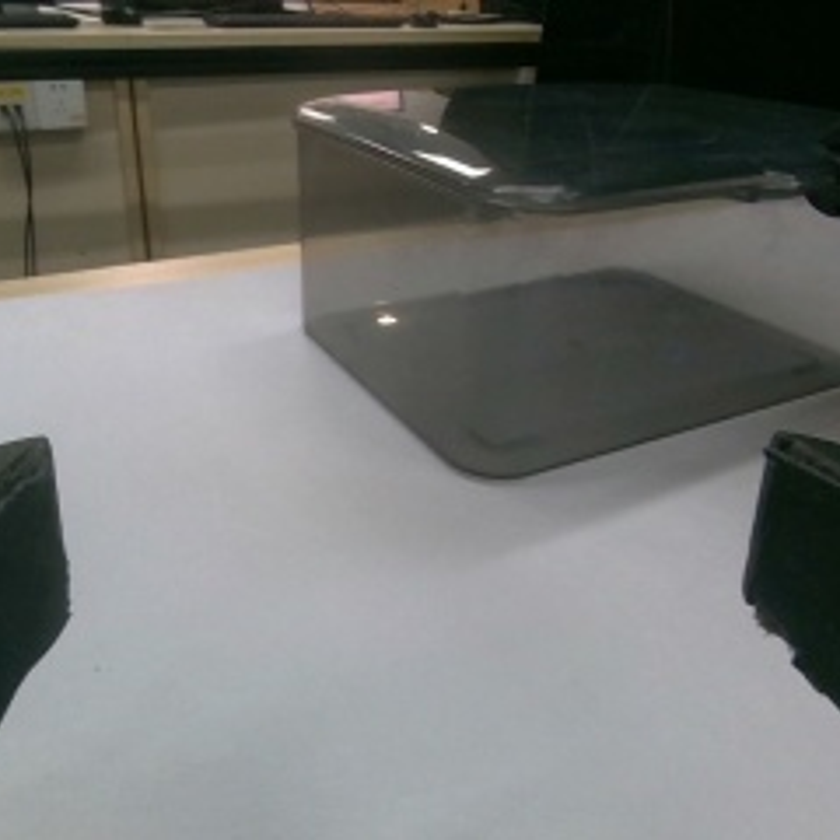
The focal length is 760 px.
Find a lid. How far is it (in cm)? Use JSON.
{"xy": [537, 148], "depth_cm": 25.0}
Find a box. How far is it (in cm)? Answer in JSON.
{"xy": [589, 288], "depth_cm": 23.3}
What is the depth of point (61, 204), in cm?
140.9
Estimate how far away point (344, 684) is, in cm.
18.4
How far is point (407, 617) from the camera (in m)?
0.20
